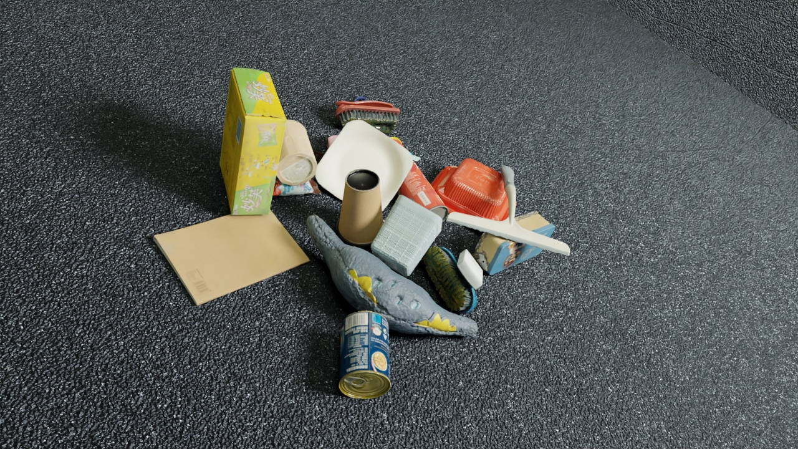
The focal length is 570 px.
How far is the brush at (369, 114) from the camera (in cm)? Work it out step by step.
Edges: (336, 108), (398, 121)
True size across the line of sight ≈ 14.6 cm
Size in the image = sqrt((398 - 336)^2 + (121 - 108)^2) = 63 px
Depth = focal length * true size / size in the image = 570 * 14.6 / 63 = 132.1 cm
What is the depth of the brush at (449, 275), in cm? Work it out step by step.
Edges: (430, 247), (468, 312)
True size across the line of sight ≈ 13.9 cm
Size in the image = sqrt((468 - 430)^2 + (312 - 247)^2) = 75 px
Depth = focal length * true size / size in the image = 570 * 13.9 / 75 = 105.6 cm
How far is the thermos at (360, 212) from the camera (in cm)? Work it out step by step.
Edges: (368, 170), (356, 245)
True size across the line of sight ≈ 14.0 cm
Size in the image = sqrt((368 - 356)^2 + (245 - 170)^2) = 76 px
Depth = focal length * true size / size in the image = 570 * 14.0 / 76 = 105.0 cm
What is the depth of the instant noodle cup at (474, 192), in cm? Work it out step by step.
Edges: (431, 184), (504, 184)
True size across the line of sight ≈ 15.9 cm
Size in the image = 504 - 431 = 73 px
Depth = focal length * true size / size in the image = 570 * 15.9 / 73 = 124.2 cm
